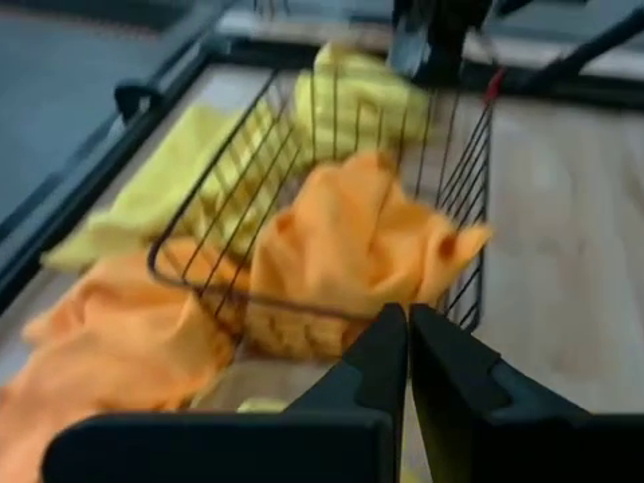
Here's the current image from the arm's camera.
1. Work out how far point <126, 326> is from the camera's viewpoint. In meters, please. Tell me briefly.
Maybe 0.342 m.
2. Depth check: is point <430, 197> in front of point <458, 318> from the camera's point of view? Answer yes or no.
No.
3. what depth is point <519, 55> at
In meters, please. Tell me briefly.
That's 0.665 m.
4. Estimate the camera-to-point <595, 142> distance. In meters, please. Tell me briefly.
0.537 m.
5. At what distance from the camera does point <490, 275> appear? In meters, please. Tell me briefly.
Point <490, 275> sits about 0.414 m away.
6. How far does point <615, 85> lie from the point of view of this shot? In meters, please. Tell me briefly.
I'd estimate 0.592 m.
